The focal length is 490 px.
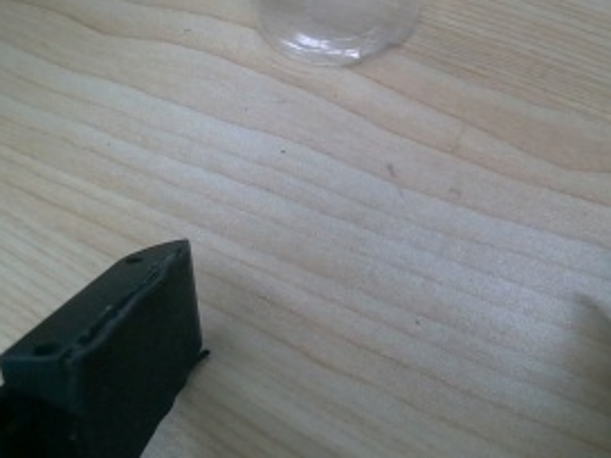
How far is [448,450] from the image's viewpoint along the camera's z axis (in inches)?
3.49

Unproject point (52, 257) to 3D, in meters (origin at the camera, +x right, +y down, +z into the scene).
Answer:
(-0.056, 0.006, 0.117)

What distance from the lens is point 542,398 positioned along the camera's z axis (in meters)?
0.090

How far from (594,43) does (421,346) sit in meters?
0.103

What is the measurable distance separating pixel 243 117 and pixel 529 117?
75mm

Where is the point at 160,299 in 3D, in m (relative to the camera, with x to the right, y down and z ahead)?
(-0.021, 0.010, 0.075)

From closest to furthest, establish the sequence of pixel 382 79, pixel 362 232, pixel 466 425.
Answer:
pixel 466 425, pixel 362 232, pixel 382 79

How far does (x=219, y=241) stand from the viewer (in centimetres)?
11.4

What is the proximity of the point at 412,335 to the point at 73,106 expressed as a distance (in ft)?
0.350

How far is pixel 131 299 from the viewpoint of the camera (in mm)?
69

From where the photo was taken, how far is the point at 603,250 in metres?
0.102

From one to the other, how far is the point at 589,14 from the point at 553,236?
78 mm

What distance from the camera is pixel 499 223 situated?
0.108 m

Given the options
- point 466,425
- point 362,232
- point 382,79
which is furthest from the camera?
point 382,79

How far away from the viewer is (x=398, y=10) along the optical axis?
0.467 ft

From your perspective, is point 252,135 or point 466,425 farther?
point 252,135

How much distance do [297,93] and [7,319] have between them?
0.085 meters

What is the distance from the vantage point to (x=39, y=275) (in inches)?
4.55

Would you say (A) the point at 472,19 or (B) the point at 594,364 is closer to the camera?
(B) the point at 594,364

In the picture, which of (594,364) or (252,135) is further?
(252,135)

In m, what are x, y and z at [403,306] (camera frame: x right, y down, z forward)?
(0.021, 0.016, 0.102)

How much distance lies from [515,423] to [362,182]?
6.2 cm

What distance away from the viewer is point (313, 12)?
0.145 m
